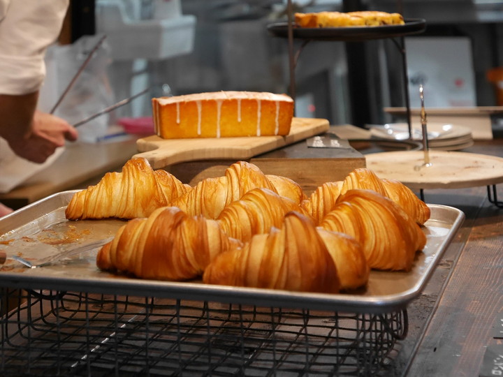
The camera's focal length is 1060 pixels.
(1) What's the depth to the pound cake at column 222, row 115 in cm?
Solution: ~153 cm
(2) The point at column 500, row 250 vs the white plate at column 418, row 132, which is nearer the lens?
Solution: the point at column 500, row 250
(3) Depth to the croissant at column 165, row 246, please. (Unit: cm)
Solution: ~97 cm
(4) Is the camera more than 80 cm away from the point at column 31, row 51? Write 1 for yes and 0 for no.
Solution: 1
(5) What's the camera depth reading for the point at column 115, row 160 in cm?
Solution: ~231 cm
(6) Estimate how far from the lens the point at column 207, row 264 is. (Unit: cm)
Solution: ~98 cm
